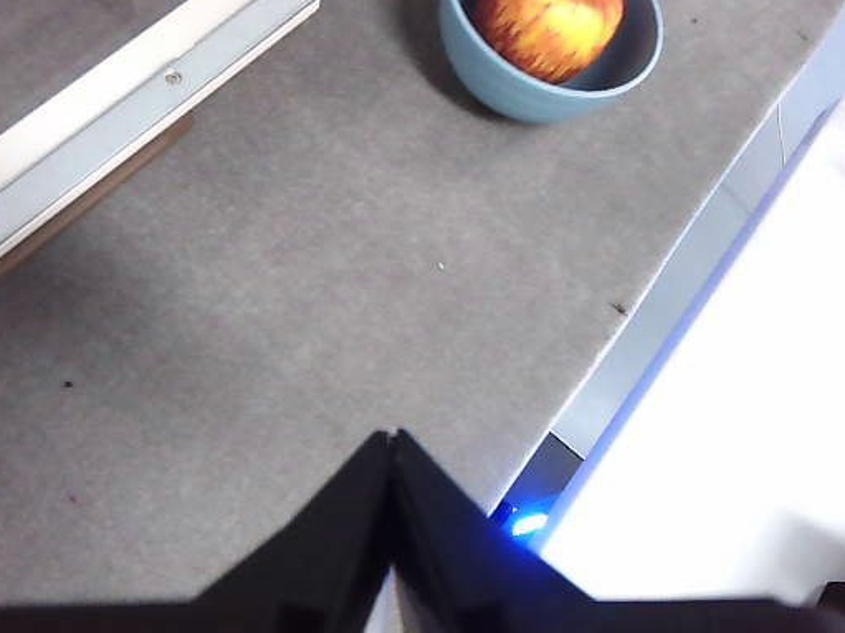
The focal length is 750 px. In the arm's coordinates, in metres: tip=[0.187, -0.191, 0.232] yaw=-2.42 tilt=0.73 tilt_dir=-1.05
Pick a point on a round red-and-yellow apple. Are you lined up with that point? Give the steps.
Round red-and-yellow apple: at (548, 12)
Where the gripper would land if lowered straight down: (301, 547)
Offset right in the picture ~ 0.104 m
Offset up in the picture ~ 0.244 m
Picture right, in the arm's axes = (cos(yaw), sin(yaw)) = (cos(-2.42), sin(-2.42)) = (-0.751, -0.661)
Picture up, in the arm's axes = (-sin(yaw), cos(yaw)) = (0.661, -0.751)
Move = offset right * picture right + offset up * picture up = 0.104 * (-0.751, -0.661) + 0.244 * (0.661, -0.751) = (0.083, -0.252) m
Target = tip + move = (0.187, -0.191) + (0.083, -0.252) = (0.270, -0.443) m
Length of the move = sqrt(0.083**2 + (-0.252)**2) = 0.265 m
Lined up (within 0.02 m)? 0.265 >= 0.02, so no
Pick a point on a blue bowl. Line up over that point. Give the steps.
Blue bowl: at (511, 91)
Where the gripper would land if lowered straight down: (301, 547)
Offset right in the picture ~ 0.094 m
Offset up in the picture ~ 0.218 m
Picture right, in the arm's axes = (cos(yaw), sin(yaw)) = (cos(-2.42), sin(-2.42)) = (-0.751, -0.661)
Picture up, in the arm's axes = (-sin(yaw), cos(yaw)) = (0.661, -0.751)
Move = offset right * picture right + offset up * picture up = 0.094 * (-0.751, -0.661) + 0.218 * (0.661, -0.751) = (0.074, -0.226) m
Target = tip + move = (0.187, -0.191) + (0.074, -0.226) = (0.261, -0.417) m
Length of the move = sqrt(0.074**2 + (-0.226)**2) = 0.238 m
Lined up before the move (within 0.02 m)? 0.238 >= 0.02, so no
